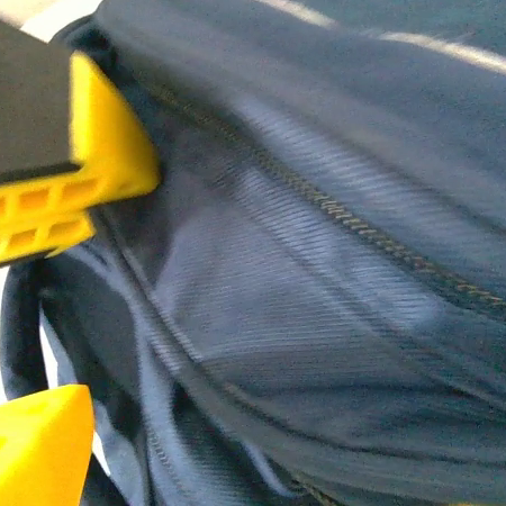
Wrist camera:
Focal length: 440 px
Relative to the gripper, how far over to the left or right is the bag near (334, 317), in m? right: 0.022 m
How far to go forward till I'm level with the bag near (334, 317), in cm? 0.6 cm
